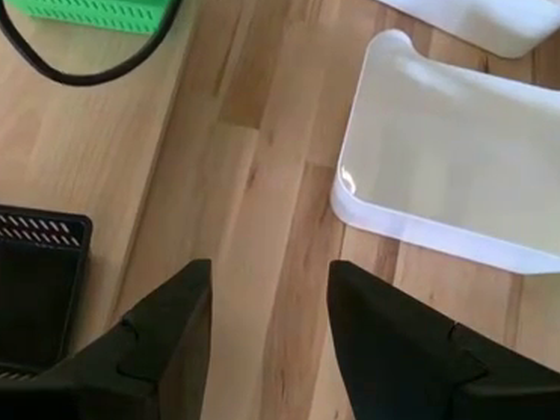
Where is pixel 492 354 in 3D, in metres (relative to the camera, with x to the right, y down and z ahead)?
(0.028, 0.019, 0.068)

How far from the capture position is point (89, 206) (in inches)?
13.94

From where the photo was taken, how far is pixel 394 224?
36.5 centimetres

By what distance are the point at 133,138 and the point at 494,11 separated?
312 mm

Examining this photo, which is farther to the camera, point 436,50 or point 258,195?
point 436,50

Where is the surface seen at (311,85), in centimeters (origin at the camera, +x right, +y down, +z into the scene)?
(2.8, -11.2, 44.2)

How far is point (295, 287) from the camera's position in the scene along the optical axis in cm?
39.3

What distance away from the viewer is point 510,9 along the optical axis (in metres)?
0.406

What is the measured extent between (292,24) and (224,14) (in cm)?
6.5

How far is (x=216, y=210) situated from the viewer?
40.4 cm

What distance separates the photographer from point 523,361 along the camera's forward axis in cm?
6.6

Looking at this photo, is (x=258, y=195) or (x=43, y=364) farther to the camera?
(x=258, y=195)

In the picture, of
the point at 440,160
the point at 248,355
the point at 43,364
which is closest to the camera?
the point at 43,364

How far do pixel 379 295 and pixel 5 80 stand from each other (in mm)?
393

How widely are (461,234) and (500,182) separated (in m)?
0.109

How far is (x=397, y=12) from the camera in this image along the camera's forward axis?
469 millimetres

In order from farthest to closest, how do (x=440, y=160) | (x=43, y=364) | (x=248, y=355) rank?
(x=440, y=160) → (x=248, y=355) → (x=43, y=364)

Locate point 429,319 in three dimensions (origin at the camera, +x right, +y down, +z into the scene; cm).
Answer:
(2.3, 1.7, 7.9)

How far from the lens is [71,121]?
370mm

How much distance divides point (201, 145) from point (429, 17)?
0.790 ft

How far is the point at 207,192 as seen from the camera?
0.408m

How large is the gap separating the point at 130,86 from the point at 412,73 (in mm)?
231
